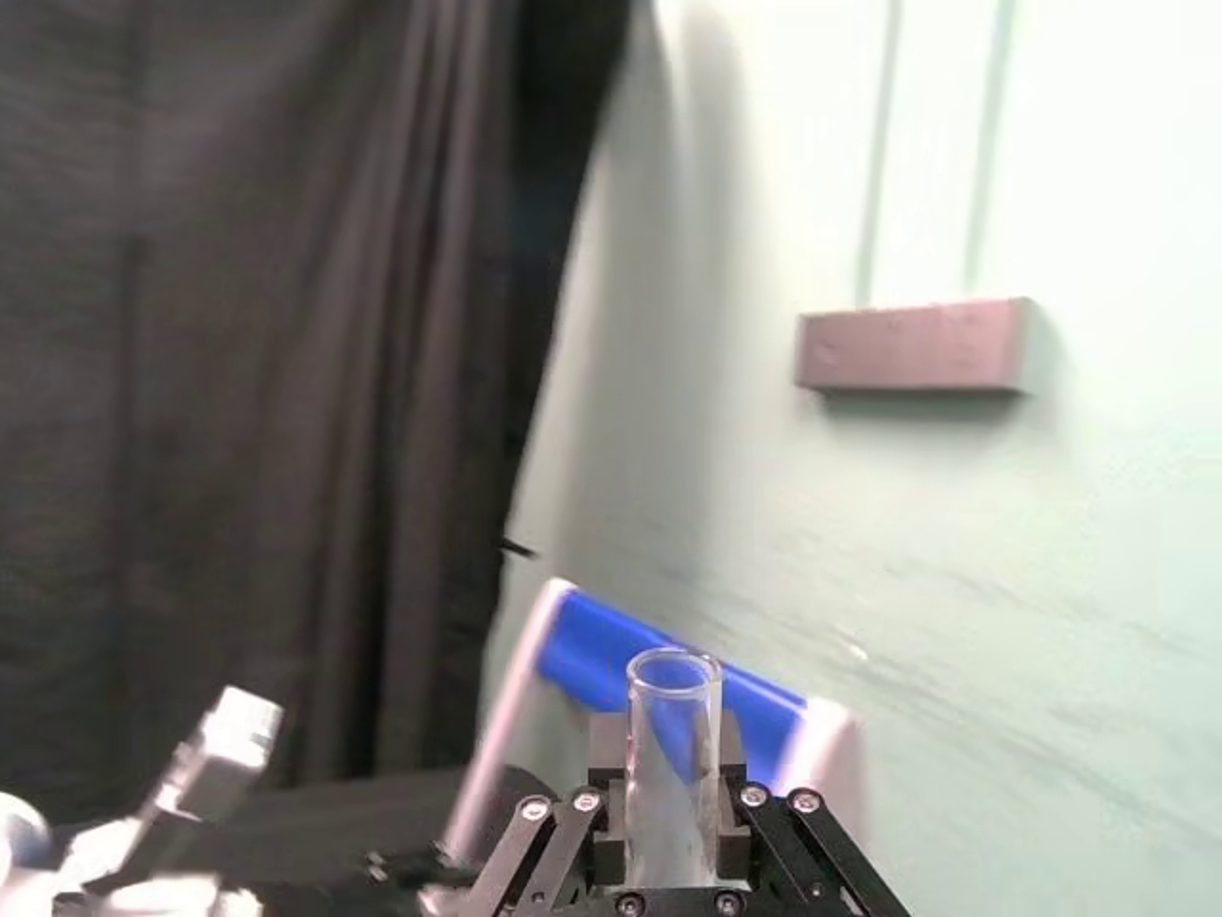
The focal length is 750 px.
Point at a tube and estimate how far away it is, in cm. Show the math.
Pixel: (676, 784)
Edges: (627, 767), (719, 768)
Size in the image = sqrt((719 - 627)**2 + (768 - 767)**2) = 92 px
Physical size ~ 1.7 cm
Distance from the camera = focal length * physical size / size in the image = 750 * 1.7 / 92 = 13.9 cm
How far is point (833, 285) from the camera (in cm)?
88.9
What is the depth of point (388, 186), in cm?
105.0
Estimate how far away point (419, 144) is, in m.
1.031
